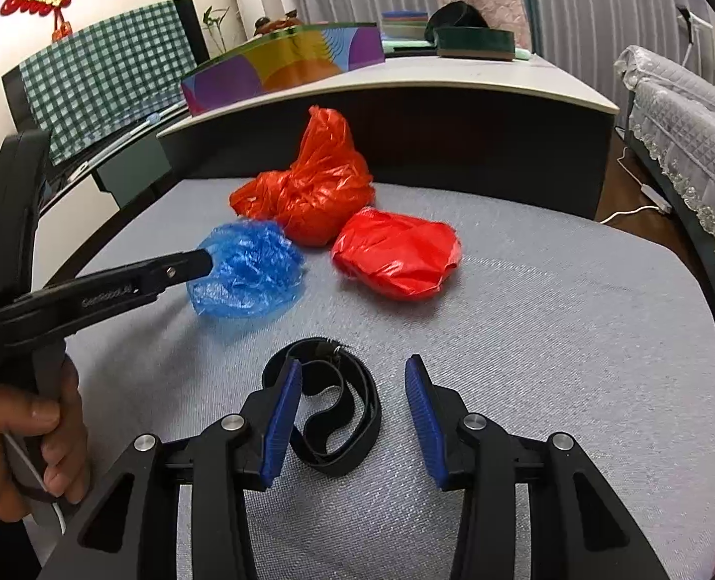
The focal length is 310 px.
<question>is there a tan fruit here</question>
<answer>no</answer>
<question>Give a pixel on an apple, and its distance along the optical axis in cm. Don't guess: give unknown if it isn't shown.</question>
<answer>unknown</answer>
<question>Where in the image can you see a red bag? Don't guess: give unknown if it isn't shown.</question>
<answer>(397, 254)</answer>
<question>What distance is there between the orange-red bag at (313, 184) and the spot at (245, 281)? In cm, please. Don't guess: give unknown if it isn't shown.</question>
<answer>Around 8.2 cm, point to point.</answer>
